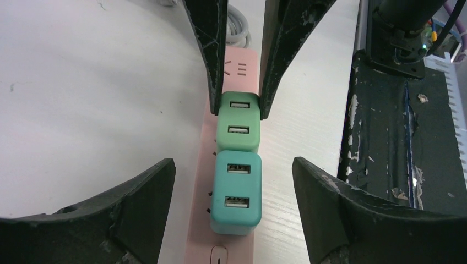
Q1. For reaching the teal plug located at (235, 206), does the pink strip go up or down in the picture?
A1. down

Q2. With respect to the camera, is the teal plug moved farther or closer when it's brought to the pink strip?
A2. farther

